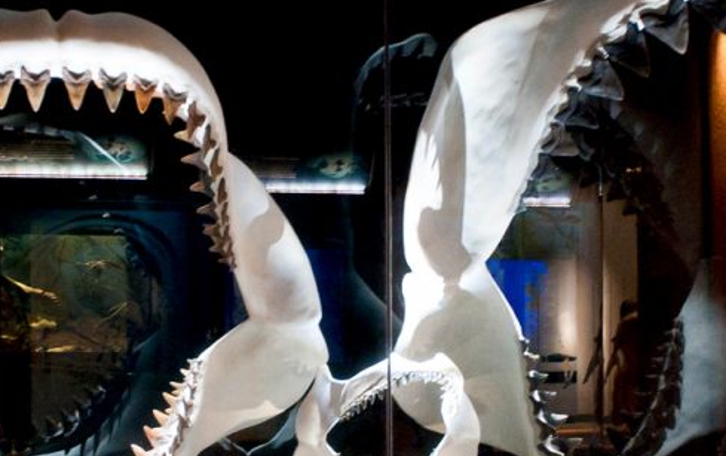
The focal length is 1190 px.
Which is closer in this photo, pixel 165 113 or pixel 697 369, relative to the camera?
pixel 165 113

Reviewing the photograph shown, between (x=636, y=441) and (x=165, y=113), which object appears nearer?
(x=165, y=113)

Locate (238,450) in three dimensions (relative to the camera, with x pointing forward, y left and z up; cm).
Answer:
(307, 32, -57)

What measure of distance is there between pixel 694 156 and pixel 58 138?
5.71 feet

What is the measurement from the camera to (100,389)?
308 centimetres

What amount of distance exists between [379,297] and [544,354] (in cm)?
49

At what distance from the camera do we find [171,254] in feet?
10.1

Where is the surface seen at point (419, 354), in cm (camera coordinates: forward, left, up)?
(296, -14, -31)

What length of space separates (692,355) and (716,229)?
1.19 ft

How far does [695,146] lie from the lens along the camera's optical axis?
3336mm

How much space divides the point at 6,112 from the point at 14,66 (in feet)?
1.29

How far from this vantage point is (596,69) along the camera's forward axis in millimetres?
2864

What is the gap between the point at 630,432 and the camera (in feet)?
10.8

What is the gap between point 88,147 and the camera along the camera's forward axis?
312cm

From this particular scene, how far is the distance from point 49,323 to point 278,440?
2.15 feet

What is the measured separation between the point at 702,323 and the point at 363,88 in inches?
45.8

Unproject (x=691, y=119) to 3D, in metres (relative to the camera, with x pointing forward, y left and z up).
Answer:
(3.36, -0.93, 0.31)

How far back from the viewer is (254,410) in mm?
2958

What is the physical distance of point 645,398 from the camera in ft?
10.8

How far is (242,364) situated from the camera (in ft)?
9.63
